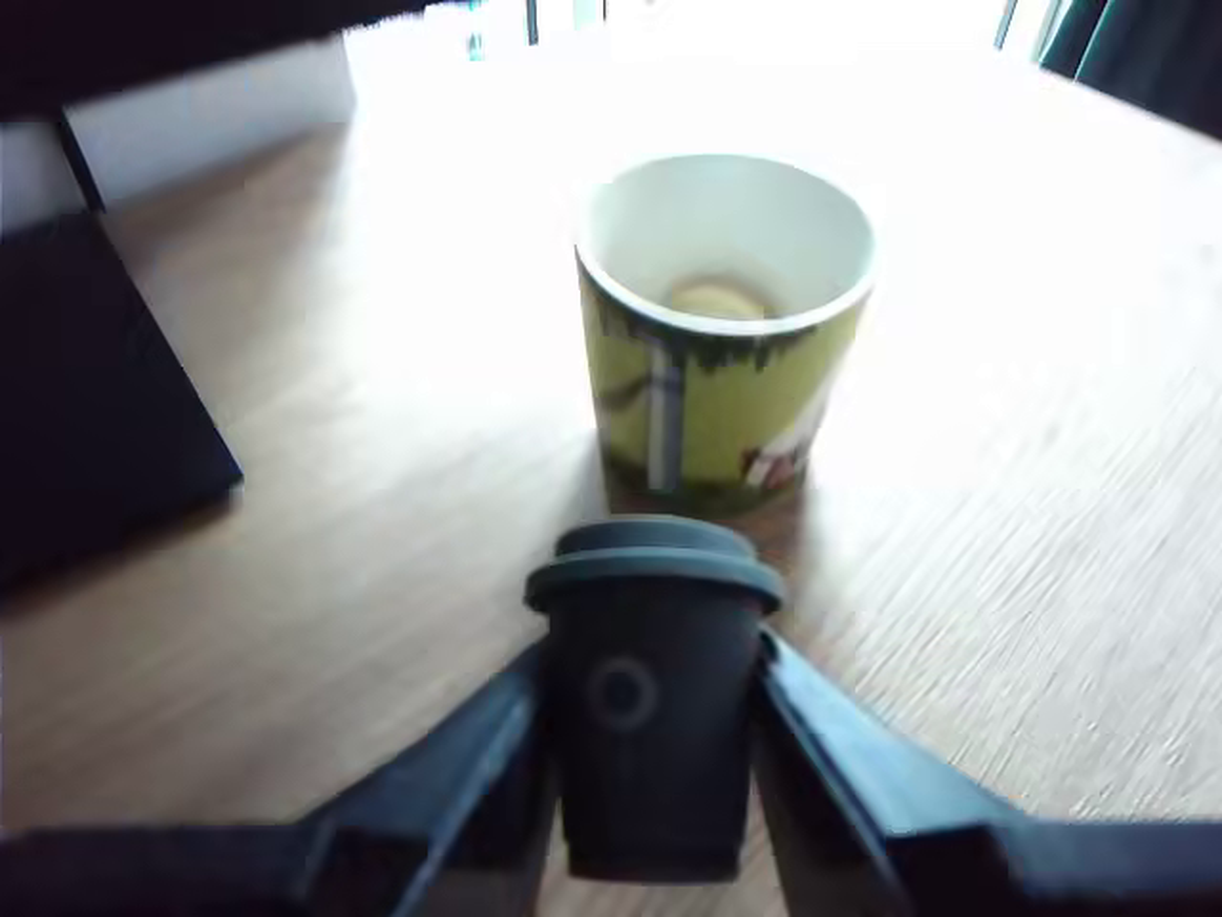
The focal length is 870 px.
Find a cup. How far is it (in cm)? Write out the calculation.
Position in the image: (728, 266)
Opposite edges: (726, 155), (726, 509)
Size in the image = 509 - 155 = 354 px
Real size: about 10.6 cm
Distance from the camera = focal length * real size / size in the image = 870 * 10.6 / 354 = 26.1 cm
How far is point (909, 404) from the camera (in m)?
0.301
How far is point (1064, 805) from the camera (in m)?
0.212
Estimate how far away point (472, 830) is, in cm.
8.6
